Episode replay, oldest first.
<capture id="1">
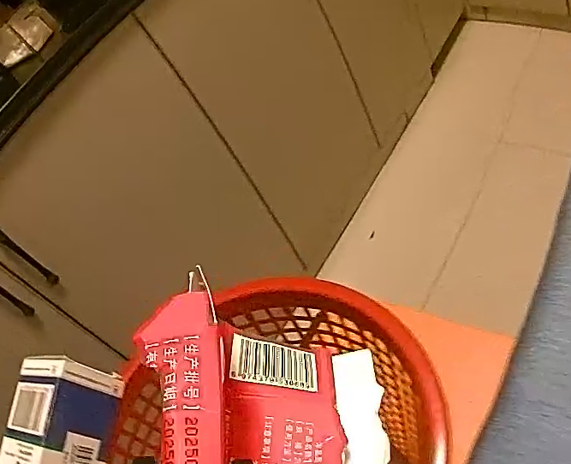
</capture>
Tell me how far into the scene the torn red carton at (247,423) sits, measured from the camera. Approximately 13.2 centimetres.
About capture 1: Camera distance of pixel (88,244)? Approximately 72.1 centimetres.
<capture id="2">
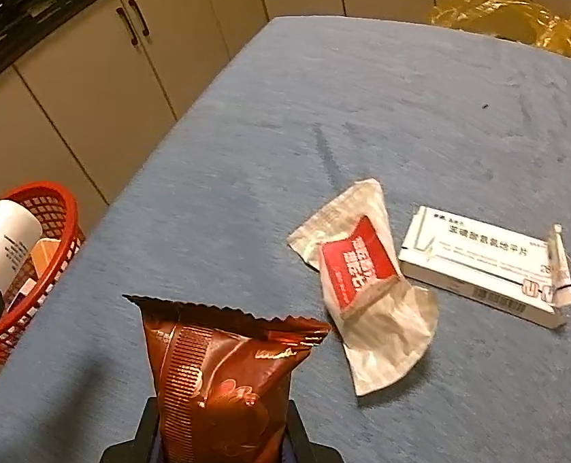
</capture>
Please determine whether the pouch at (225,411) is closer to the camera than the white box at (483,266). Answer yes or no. Yes.
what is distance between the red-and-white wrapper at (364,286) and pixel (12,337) Approximately 28.8 centimetres.
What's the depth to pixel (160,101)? Approximately 124.4 centimetres.
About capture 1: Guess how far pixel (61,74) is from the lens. Approximately 63.0 centimetres.
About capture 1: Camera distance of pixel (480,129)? Approximately 134.1 centimetres.
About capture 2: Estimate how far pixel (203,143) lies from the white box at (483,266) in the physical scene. Approximately 26.7 centimetres.
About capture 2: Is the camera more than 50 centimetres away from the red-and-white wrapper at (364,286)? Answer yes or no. No.
